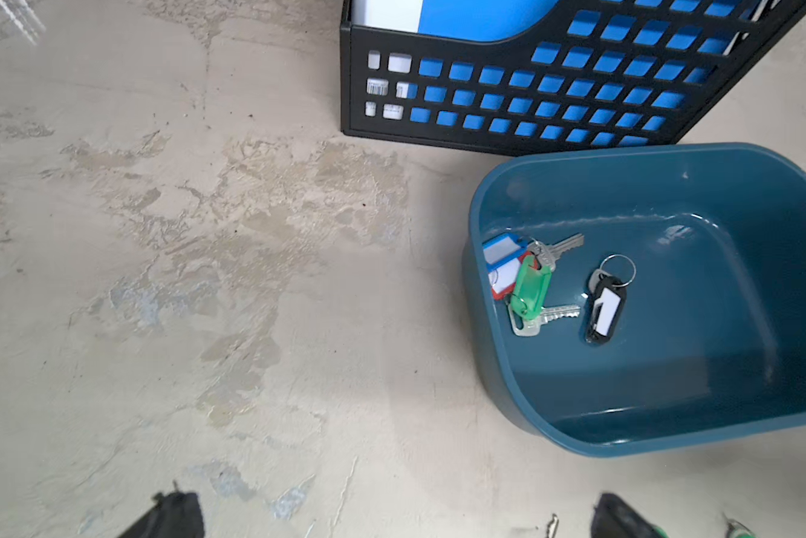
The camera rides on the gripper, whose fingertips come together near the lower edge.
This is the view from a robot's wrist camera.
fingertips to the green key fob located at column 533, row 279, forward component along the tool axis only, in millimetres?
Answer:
195 mm
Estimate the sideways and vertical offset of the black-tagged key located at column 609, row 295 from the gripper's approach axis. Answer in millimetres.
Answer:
152 mm to the right, 50 mm down
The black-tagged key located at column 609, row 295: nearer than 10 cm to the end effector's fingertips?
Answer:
no
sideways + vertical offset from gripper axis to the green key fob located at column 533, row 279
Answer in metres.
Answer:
0.096 m to the right, 0.040 m down
